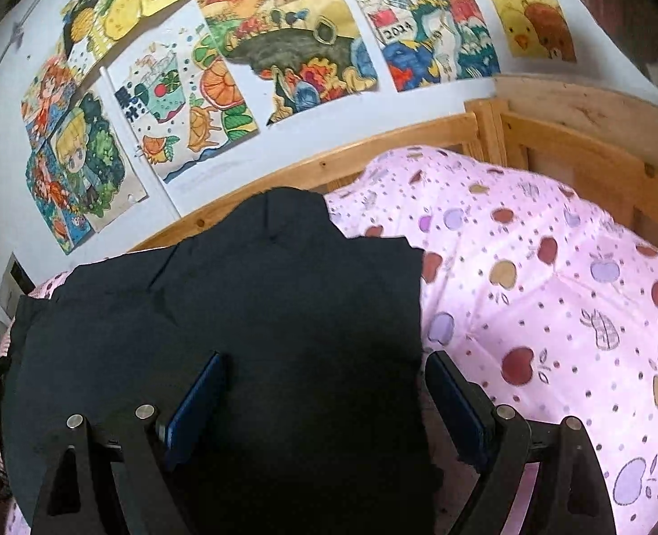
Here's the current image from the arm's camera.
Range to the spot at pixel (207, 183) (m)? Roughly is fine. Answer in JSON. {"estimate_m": 0.54}
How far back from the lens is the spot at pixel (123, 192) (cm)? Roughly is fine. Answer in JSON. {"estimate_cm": 54}
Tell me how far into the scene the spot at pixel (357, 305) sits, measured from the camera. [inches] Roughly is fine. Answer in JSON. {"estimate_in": 6}
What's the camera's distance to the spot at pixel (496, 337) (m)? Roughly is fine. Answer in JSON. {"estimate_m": 0.11}
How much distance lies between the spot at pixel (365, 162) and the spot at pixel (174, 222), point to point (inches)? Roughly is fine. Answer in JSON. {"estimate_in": 18}
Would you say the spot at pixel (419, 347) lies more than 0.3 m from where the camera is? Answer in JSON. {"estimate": false}
